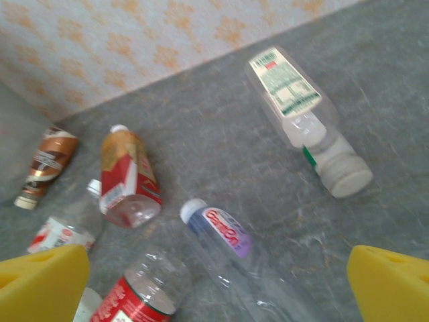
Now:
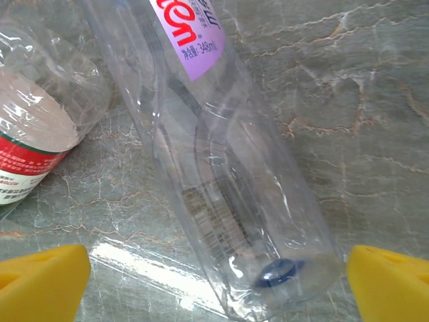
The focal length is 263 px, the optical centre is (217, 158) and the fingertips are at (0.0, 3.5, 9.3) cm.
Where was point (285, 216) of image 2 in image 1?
out of view
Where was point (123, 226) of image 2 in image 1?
out of view
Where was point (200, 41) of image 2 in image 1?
[241, 242]
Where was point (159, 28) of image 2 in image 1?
[222, 240]
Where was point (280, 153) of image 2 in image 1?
[295, 289]
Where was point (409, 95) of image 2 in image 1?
[344, 239]
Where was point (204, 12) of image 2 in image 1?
[239, 230]
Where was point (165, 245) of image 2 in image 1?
out of view
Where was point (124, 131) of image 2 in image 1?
[201, 297]
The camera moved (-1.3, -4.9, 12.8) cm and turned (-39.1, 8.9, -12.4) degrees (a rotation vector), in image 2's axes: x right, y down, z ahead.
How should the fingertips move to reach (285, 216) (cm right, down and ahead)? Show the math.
Same point in image 1: out of view, so can't triangulate
Estimated depth ≈ 13.3 cm
Right of the camera = (x - centre x) * depth / focal length = (285 - 217) * 13.3 / 263 = 3.4 cm
Down from the camera = (y - centre y) * depth / focal length = (216 - 158) * 13.3 / 263 = 2.9 cm
Offset = (right, down, depth) - fingertips = (3.4, 2.9, 13.3) - (0.0, 3.5, 9.3) = (3.4, -0.6, 4.0) cm
Between the fingers? no
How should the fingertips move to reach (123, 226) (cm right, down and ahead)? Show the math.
Same point in image 1: out of view, so can't triangulate
Estimated depth ≈ 15.9 cm
Right of the camera = (x - centre x) * depth / focal length = (123 - 217) * 15.9 / 263 = -5.7 cm
Down from the camera = (y - centre y) * depth / focal length = (226 - 158) * 15.9 / 263 = 4.1 cm
Offset = (right, down, depth) - fingertips = (-5.7, 4.1, 15.9) - (0.0, 3.5, 9.3) = (-5.7, 0.6, 6.6) cm
Between the fingers? no
